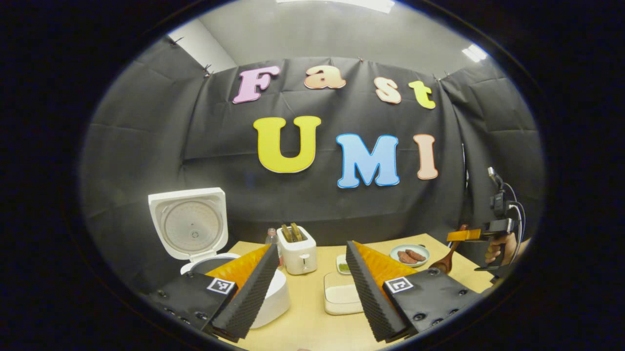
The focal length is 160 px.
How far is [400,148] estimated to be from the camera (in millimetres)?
821

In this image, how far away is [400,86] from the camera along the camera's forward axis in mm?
787

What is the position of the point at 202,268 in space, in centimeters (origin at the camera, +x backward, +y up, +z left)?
(-33.6, -34.2, 36.5)

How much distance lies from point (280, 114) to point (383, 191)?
2.528ft

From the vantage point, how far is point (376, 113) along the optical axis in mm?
808

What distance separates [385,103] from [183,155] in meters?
1.355

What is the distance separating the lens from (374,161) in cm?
82.6

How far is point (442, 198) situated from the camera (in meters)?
0.832

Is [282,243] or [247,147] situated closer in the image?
[282,243]

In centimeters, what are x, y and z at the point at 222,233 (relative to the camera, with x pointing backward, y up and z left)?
(-47.9, -23.3, 33.2)

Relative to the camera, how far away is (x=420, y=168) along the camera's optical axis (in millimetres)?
831

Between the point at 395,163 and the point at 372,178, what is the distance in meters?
0.178

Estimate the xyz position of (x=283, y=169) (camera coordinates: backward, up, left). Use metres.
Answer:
(-0.819, 0.053, 0.153)

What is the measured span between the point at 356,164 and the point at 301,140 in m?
0.332

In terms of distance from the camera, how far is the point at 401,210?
2.765 ft

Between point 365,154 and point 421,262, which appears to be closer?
point 421,262

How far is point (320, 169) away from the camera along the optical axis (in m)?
0.828

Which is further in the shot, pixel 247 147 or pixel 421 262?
pixel 247 147

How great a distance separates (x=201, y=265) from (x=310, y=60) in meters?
1.405

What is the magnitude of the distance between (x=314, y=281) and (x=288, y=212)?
1.457 feet

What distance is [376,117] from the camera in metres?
0.811
